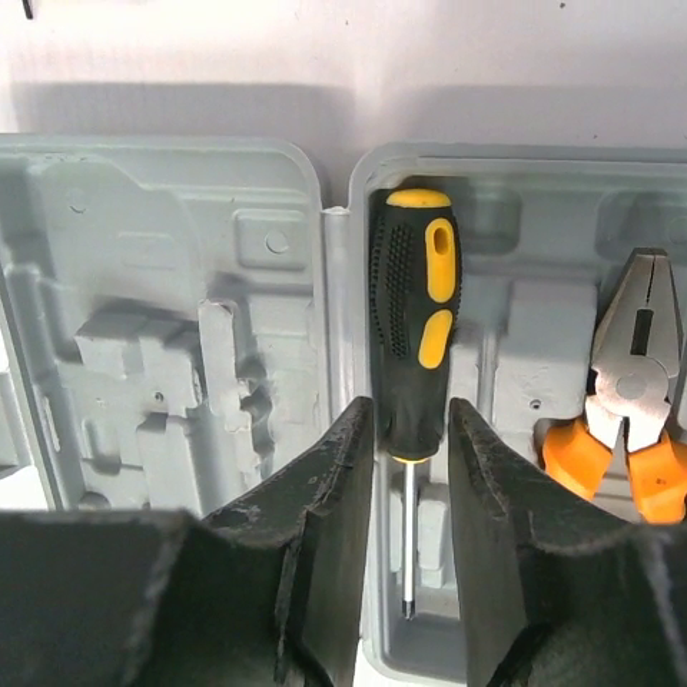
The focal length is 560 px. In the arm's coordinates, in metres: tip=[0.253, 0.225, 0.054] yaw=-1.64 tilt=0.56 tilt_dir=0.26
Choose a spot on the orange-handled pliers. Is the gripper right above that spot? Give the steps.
Orange-handled pliers: at (636, 339)
Going straight down, the gripper lands at: (421, 379)
Error right in the image ≈ 0.061 m
Error up in the image ≈ 0.013 m
Image right, in the arm's axes = (cos(yaw), sin(yaw)) = (cos(-1.64), sin(-1.64)) = (-0.069, -0.998)
Image up, in the arm's axes = (-sin(yaw), cos(yaw)) = (0.998, -0.069)
Move = error right × image right + error up × image up = 0.061 × (-0.069, -0.998) + 0.013 × (0.998, -0.069) = (0.009, -0.062) m
Target = tip + move = (0.253, 0.225) + (0.009, -0.062) = (0.262, 0.163) m
Length of the move = √(0.009² + (-0.062)²) = 0.063 m
Lined up (within 0.02 m)? 0.063 ≥ 0.02, so no
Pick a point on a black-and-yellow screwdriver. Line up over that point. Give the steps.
Black-and-yellow screwdriver: at (414, 268)
Going straight down, the gripper lands at: (421, 379)
Error right in the image ≈ -0.001 m
Error up in the image ≈ 0.034 m
Image right, in the arm's axes = (cos(yaw), sin(yaw)) = (cos(-1.64), sin(-1.64)) = (-0.069, -0.998)
Image up, in the arm's axes = (-sin(yaw), cos(yaw)) = (0.998, -0.069)
Move = error right × image right + error up × image up = -0.001 × (-0.069, -0.998) + 0.034 × (0.998, -0.069) = (0.034, -0.001) m
Target = tip + move = (0.253, 0.225) + (0.034, -0.001) = (0.287, 0.224) m
Length of the move = √(0.034² + (-0.001)²) = 0.034 m
Lined up to begin with (within 0.02 m)? 0.034 ≥ 0.02, so no
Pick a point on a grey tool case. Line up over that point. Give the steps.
Grey tool case: at (178, 282)
Going straight down, the gripper lands at: (421, 379)
Error right in the image ≈ -0.092 m
Error up in the image ≈ 0.019 m
Image right, in the arm's axes = (cos(yaw), sin(yaw)) = (cos(-1.64), sin(-1.64)) = (-0.069, -0.998)
Image up, in the arm's axes = (-sin(yaw), cos(yaw)) = (0.998, -0.069)
Move = error right × image right + error up × image up = -0.092 × (-0.069, -0.998) + 0.019 × (0.998, -0.069) = (0.025, 0.091) m
Target = tip + move = (0.253, 0.225) + (0.025, 0.091) = (0.278, 0.316) m
Length of the move = √(0.025² + 0.091²) = 0.094 m
Lined up to begin with (within 0.02 m)? 0.094 ≥ 0.02, so no
